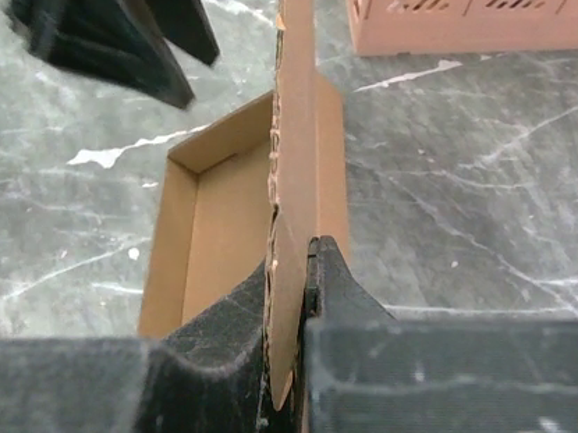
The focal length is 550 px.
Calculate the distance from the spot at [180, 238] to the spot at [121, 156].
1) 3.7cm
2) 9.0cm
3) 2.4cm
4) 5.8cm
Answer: 2
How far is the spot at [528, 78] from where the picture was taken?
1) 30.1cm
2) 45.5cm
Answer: 2
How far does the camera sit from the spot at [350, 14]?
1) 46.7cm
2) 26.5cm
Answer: 1
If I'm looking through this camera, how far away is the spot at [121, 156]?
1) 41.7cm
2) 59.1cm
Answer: 1
